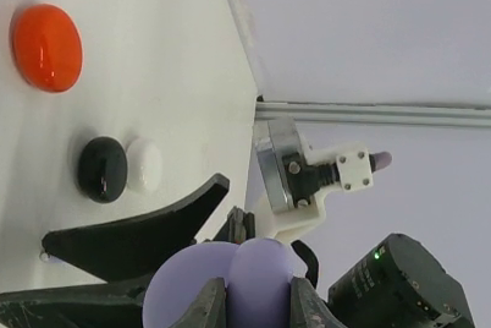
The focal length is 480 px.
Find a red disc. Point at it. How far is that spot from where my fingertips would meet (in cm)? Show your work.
Where the fingertips would meet: pixel (257, 284), depth ≈ 14.9 cm
Red disc: pixel (47, 41), depth ≈ 26.4 cm
Ahead = object depth − fingertip depth = 26.4 − 14.9 = 11.5 cm
Right of the fingertips ≈ -11.9 cm
Down from the fingertips ≈ -12.0 cm
Distance = √(ahead² + right² + down²) = √(11.5² + (-11.9)² + (-12.0)²) = 20.4 cm
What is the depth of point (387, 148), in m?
0.95
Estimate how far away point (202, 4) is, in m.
0.58
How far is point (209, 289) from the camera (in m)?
0.13
